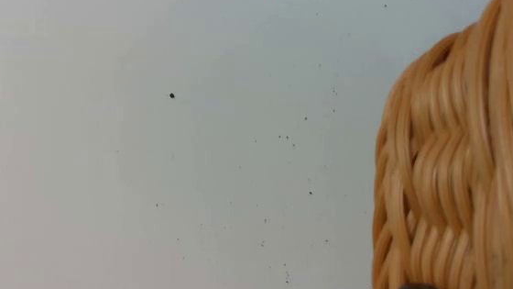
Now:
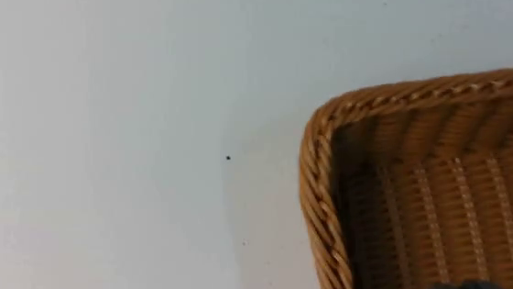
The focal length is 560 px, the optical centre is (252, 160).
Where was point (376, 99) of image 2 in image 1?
moved
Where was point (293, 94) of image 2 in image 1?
[259, 76]
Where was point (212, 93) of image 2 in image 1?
[169, 35]
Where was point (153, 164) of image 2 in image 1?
[68, 86]
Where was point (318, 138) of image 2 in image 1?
moved
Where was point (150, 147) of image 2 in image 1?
[72, 64]
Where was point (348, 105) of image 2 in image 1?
moved
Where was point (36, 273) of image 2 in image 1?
out of view
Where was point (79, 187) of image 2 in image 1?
out of view
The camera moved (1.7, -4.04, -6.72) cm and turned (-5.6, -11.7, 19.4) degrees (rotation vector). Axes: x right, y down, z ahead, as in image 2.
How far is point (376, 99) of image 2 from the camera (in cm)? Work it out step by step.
Match in image 1: it moved, so can't triangulate
Depth ≈ 30.5 cm
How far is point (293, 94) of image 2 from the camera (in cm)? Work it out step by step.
Match in image 1: (259, 76)
Lens distortion: small
With the camera's turn undone = (259, 76) rotated by (5.6, 11.7, -19.4) degrees = (335, 1)
Shift in y = 1 - 94 = -93 px
Pixels from centre = 1 - 160 = -159 px
Depth = (focal length × move down - pixels from centre × move ahead) / shift = (560 × (-4.04) - (-159) × (-6.72)) / (-93) = (-2262.4 - 1068.48) / (-93) = -3330.88 / (-93) = 35.8 cm
